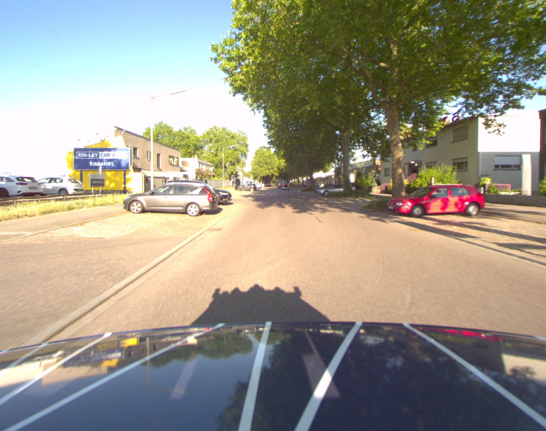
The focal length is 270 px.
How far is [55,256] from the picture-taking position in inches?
241

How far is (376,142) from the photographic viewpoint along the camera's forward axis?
26709mm

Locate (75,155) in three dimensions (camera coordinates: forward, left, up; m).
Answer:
(26.79, 20.53, 6.22)

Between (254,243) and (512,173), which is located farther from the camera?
(512,173)

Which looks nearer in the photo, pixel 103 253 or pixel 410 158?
pixel 103 253

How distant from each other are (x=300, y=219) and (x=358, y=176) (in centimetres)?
3662

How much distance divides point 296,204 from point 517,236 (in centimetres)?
1160

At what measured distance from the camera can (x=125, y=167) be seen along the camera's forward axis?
27.0 m

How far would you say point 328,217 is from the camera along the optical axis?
12248 mm

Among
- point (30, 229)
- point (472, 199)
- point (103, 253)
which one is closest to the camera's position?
point (103, 253)

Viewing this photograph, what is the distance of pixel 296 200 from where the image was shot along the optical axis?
21.3 meters

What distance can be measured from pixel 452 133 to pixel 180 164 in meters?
50.4

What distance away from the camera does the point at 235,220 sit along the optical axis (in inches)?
502

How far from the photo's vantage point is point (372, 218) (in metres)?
12.2

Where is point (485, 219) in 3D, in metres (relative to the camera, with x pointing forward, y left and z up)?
(11.30, -8.80, -0.13)

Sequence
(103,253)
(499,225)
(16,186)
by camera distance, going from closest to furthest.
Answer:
(103,253)
(499,225)
(16,186)

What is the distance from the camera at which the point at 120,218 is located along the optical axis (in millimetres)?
11722

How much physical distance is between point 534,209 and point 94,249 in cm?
1953

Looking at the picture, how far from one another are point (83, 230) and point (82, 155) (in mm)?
23161

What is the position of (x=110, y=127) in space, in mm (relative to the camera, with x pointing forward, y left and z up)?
(30408, 19286, 10415)

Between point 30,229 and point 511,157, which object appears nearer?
point 30,229

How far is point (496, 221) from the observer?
10.8 metres

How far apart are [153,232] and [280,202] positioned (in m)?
12.4
